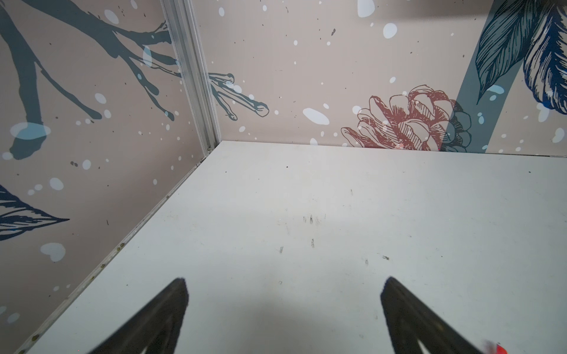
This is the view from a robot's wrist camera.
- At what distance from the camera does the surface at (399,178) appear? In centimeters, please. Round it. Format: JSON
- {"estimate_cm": 34}
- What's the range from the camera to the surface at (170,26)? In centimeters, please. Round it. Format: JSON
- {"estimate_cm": 39}
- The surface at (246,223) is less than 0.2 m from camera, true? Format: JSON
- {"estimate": false}
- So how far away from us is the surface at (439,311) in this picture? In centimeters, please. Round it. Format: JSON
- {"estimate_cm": 18}
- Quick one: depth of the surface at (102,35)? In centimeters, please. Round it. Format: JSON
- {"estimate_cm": 28}
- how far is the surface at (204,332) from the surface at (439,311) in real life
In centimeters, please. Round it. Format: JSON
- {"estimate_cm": 22}
